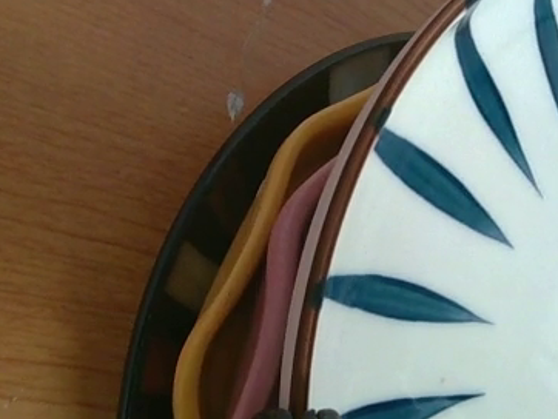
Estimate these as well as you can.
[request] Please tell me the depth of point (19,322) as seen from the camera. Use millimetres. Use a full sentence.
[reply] Relative to the camera, point (19,322) sits at a depth of 133 millimetres.
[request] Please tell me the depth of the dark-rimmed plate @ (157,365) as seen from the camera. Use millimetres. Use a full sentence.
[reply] Relative to the camera, the dark-rimmed plate @ (157,365) sits at a depth of 120 millimetres.
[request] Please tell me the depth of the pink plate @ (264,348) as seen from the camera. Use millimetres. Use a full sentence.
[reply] Relative to the camera, the pink plate @ (264,348) sits at a depth of 104 millimetres.
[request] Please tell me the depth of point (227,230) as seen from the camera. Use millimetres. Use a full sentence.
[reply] Relative to the camera, point (227,230) sits at a depth of 130 millimetres.
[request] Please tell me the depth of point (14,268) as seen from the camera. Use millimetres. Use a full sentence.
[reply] Relative to the camera, point (14,268) sits at a depth of 134 millimetres.
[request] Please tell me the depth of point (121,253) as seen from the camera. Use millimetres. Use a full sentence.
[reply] Relative to the camera, point (121,253) sits at a depth of 147 millimetres.
